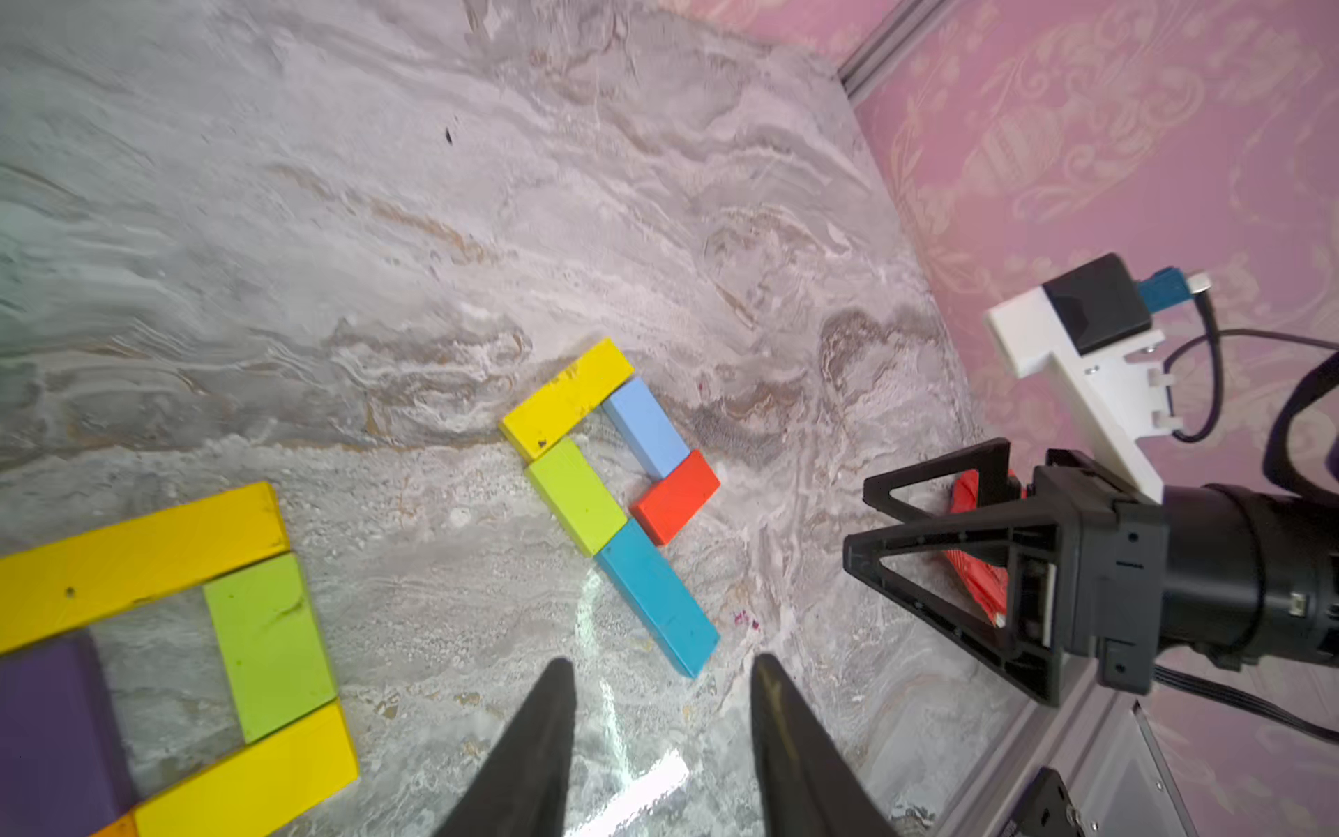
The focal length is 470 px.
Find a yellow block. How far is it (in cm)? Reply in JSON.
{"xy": [230, 533], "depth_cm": 19.3}
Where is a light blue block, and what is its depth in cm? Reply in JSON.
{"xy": [634, 565], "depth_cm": 27.5}
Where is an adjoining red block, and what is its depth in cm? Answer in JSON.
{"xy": [667, 507], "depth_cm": 29.7}
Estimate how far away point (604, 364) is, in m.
0.30
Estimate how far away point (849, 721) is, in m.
0.34
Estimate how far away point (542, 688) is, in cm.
8.3
